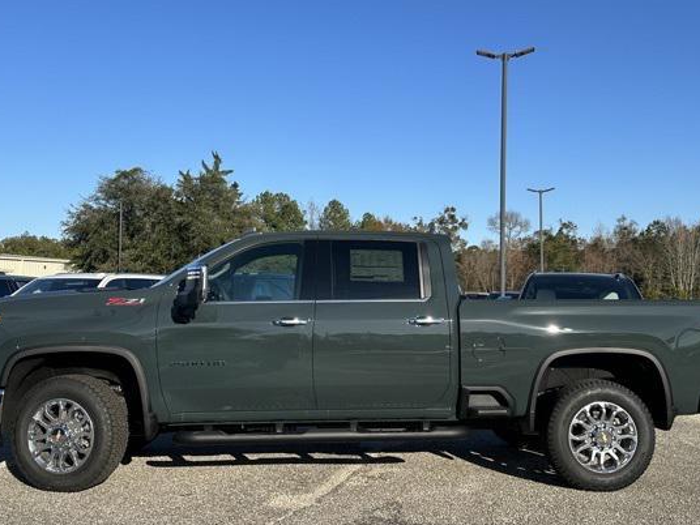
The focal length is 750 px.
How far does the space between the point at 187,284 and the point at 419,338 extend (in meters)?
1.81

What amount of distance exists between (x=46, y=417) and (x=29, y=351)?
52 centimetres

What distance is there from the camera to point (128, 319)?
5.69 metres

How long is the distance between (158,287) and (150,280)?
26.1 feet

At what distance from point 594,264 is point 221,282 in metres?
70.1

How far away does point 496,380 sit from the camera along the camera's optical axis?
5.83 metres

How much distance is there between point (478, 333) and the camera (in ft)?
19.0

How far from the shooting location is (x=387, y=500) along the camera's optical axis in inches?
219

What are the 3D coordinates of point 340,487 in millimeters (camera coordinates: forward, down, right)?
(5884, 1763, -77)

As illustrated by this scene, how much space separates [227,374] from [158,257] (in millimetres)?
46473

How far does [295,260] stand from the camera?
6.00m

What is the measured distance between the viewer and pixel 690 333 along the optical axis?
19.3 feet

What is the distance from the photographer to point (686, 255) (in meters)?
64.8

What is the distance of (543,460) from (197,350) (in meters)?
3.44

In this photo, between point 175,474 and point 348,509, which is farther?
point 175,474

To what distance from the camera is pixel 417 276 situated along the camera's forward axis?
5.99m

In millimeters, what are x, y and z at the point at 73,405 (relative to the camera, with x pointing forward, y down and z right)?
(5705, 1094, -2114)

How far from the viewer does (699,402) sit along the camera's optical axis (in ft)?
19.3

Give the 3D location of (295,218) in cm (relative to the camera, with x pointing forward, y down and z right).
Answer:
(7746, -456, -565)
